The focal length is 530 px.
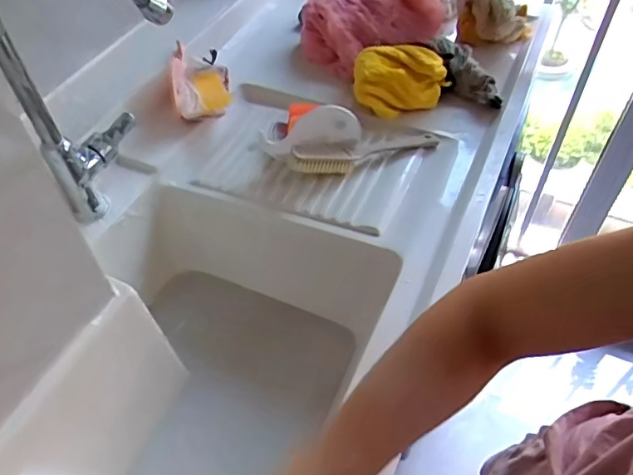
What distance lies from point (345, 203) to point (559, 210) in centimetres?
106.1

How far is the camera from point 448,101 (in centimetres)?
85.4

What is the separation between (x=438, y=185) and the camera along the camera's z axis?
756 millimetres

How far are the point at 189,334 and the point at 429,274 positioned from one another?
1.377 feet

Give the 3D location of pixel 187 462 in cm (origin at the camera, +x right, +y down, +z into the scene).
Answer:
(-16.9, 29.4, 69.7)

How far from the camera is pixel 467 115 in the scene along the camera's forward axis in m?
0.85

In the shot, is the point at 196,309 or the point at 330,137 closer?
the point at 330,137

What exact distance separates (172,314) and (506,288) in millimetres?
628

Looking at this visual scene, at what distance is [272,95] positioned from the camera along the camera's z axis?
0.92m

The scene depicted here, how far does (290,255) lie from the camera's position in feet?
2.63

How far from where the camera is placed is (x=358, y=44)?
2.925 ft

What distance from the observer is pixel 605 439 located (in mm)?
436

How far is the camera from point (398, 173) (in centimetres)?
78.1

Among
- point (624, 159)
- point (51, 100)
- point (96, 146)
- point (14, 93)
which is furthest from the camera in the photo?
point (624, 159)

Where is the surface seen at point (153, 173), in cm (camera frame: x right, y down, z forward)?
(-24.7, -9.6, 80.8)

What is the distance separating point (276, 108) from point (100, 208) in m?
0.33

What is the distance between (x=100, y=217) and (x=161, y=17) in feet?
1.01

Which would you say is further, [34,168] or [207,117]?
[207,117]

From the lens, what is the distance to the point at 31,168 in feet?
2.18

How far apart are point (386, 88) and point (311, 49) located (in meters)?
0.20

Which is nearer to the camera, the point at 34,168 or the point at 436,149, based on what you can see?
the point at 34,168

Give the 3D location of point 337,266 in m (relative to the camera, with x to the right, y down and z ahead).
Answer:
(0.032, 0.043, 0.809)

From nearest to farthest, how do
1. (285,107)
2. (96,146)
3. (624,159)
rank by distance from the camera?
(96,146)
(285,107)
(624,159)
